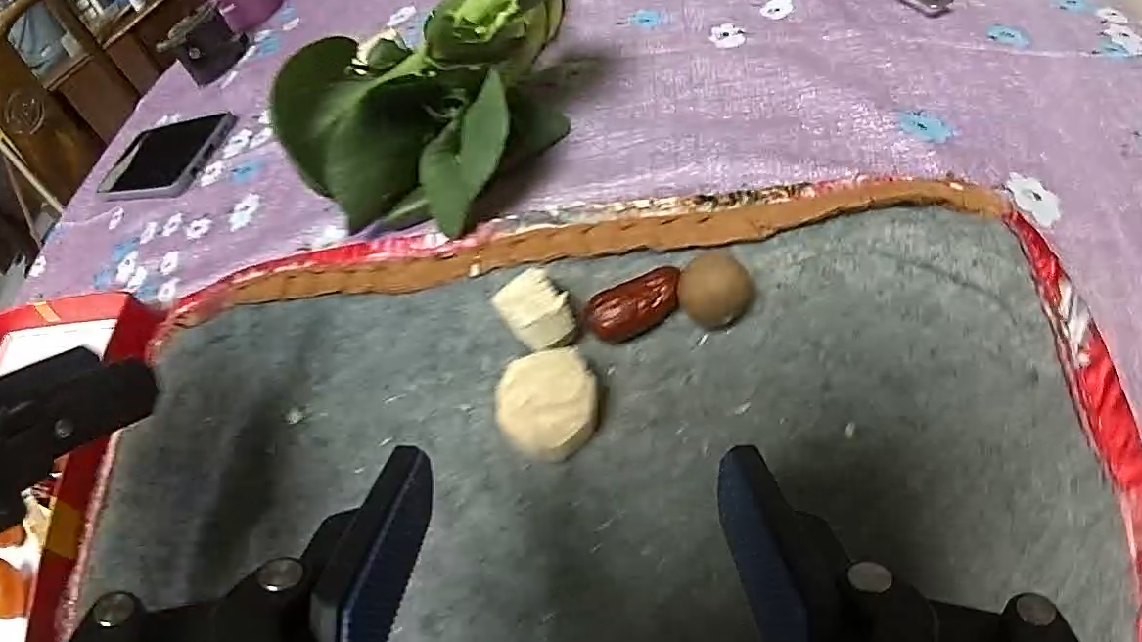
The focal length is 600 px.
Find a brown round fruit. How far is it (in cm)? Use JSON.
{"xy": [713, 292], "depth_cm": 16.6}
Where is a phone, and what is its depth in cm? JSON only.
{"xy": [168, 155], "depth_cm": 37.3}
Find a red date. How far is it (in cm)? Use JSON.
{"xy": [633, 303], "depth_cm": 17.8}
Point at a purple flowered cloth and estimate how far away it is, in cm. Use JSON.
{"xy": [775, 106], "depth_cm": 23.3}
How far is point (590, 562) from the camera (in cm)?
15.3
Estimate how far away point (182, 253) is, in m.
0.302
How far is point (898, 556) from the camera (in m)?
0.129
